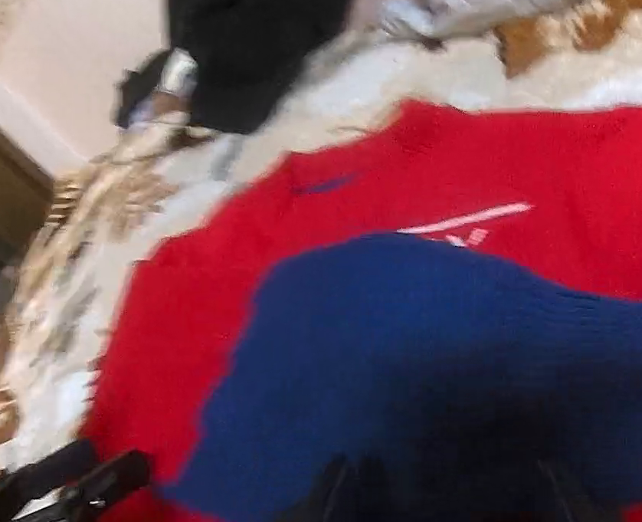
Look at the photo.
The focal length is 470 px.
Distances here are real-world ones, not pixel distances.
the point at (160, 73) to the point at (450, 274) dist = 84.6 cm
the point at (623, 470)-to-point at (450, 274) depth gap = 5.5 cm
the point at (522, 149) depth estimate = 21.2 cm
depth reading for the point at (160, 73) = 82.1 cm
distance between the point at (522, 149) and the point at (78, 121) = 126.6 cm
